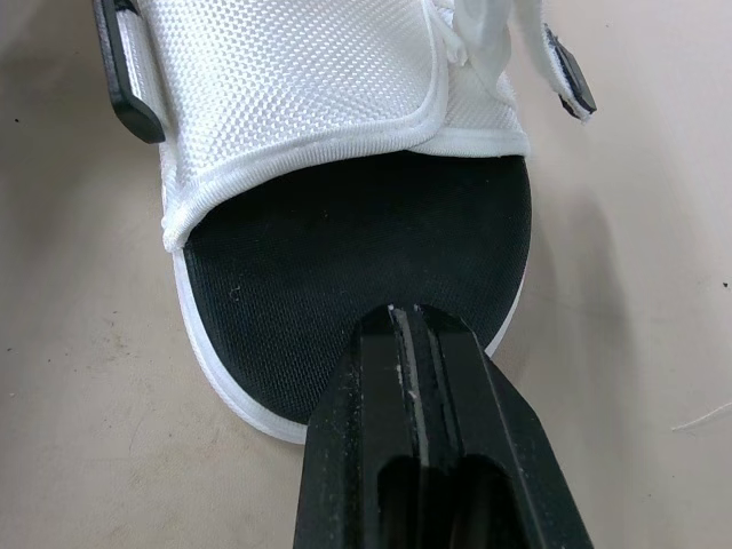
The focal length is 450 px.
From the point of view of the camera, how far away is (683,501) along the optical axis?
0.102 m

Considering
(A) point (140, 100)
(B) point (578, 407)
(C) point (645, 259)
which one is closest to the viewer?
(A) point (140, 100)

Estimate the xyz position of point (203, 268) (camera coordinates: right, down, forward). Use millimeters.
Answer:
(-34, -2, 92)

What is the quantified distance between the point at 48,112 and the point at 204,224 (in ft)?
0.252

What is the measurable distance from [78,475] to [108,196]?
6.9 cm

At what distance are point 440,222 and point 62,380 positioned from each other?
0.094m

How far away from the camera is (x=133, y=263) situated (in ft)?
0.364

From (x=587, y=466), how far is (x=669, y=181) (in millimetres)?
105

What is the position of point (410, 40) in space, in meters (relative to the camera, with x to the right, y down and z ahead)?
(0.009, -0.055, 0.105)

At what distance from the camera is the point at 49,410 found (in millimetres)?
93

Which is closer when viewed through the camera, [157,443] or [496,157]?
[157,443]

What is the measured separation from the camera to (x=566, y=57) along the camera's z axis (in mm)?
117

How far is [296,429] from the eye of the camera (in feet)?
0.297

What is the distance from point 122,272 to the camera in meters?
0.110

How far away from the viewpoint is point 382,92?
96 millimetres

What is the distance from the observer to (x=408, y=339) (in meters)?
0.073

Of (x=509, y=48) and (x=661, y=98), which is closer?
(x=509, y=48)

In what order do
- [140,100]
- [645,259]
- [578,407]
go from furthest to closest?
1. [645,259]
2. [578,407]
3. [140,100]

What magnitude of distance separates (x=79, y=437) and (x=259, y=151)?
0.069 m

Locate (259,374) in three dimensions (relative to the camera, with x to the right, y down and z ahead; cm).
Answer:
(-2.2, 1.9, 8.9)

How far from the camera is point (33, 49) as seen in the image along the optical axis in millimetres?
141

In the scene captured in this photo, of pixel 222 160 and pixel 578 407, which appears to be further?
pixel 578 407

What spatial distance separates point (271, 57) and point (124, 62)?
1.08 inches
